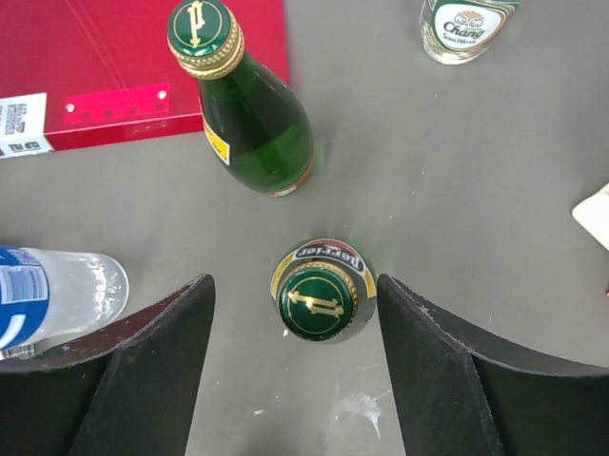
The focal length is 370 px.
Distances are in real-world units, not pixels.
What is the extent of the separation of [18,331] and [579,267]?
39.1 cm

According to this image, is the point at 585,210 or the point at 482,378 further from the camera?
the point at 585,210

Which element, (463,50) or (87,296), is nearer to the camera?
(87,296)

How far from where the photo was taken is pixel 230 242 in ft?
1.045

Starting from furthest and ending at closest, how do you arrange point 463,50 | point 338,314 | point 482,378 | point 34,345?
point 34,345
point 463,50
point 338,314
point 482,378

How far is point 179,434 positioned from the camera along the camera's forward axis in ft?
0.348

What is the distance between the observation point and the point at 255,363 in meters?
0.305

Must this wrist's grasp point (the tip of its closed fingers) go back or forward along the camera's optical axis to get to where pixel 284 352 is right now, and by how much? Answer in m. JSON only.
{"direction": "forward", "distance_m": 0.155}

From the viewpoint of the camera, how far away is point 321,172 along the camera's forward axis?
31.8cm

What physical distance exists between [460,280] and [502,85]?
0.557 ft

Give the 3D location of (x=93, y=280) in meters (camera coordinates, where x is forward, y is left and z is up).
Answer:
(0.276, 0.157, -0.037)

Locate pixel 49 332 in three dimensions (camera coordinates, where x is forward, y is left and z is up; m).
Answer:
(0.243, 0.169, -0.067)

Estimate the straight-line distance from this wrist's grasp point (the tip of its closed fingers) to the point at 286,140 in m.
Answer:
0.105

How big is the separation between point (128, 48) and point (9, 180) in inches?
6.47

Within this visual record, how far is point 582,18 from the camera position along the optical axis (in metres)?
0.314

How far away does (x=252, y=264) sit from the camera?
0.315m

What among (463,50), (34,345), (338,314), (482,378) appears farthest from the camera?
(34,345)

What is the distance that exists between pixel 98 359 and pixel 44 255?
0.220 meters

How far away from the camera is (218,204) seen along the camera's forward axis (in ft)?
1.060

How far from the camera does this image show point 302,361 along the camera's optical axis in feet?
0.992

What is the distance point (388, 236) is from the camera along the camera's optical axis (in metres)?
0.308

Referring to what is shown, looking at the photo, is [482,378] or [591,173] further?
[591,173]

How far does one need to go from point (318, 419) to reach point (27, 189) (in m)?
0.330

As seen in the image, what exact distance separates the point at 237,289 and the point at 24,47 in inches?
12.04

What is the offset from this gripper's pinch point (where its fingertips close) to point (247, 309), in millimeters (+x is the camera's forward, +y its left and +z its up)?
(162, 43, -45)

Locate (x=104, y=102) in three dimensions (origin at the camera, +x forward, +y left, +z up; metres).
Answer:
(0.328, 0.178, 0.115)

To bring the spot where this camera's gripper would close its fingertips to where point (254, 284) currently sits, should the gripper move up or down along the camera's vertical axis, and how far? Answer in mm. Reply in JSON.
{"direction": "down", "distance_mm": 25}
